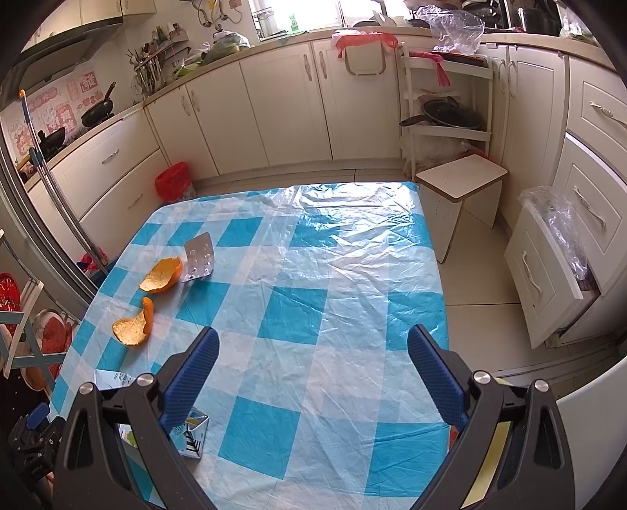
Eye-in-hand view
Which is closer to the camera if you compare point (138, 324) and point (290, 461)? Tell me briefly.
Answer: Point (290, 461) is closest.
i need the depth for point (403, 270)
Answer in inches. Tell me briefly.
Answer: 8.7 inches from the camera.
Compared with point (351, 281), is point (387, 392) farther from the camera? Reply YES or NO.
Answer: NO
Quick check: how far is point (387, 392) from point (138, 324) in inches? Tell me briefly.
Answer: roughly 10.8 inches
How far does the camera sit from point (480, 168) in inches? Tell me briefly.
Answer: Approximately 25.1 inches.
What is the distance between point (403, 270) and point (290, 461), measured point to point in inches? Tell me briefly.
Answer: I get 7.5 inches.
